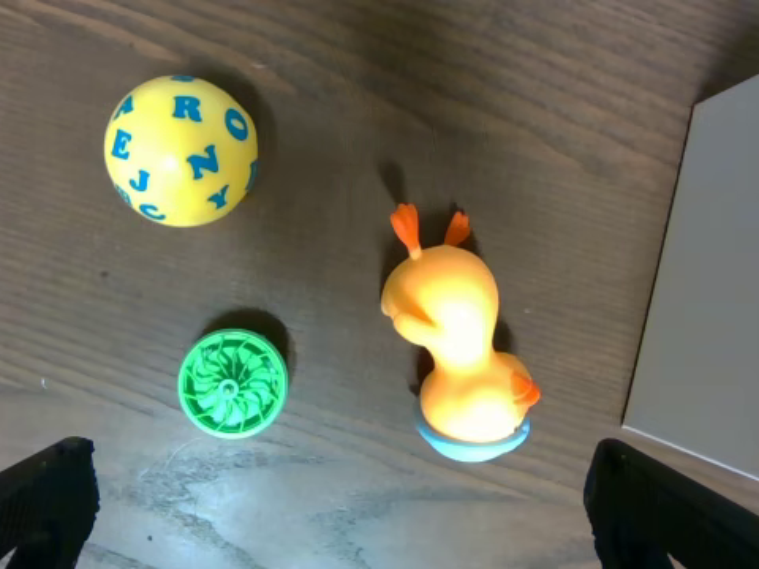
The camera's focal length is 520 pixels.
How far ahead, along the approach direction, is the green disc toy from the gripper fingers? Use m. Round it. Number only.
0.13

Is the yellow ball still farther away than 0.2m along the line the tool tip is pointing?
no

Which way and how far, horizontally and vertically, to line the fingers up with the yellow ball? Use m. Round it. Number only. Use signs: + is left and down.
[+0.06, -0.04]

How far laterally do the gripper fingers have to travel to be aligned with the green disc toy? Use m. Round it. Number only. Positive means left.
+0.05

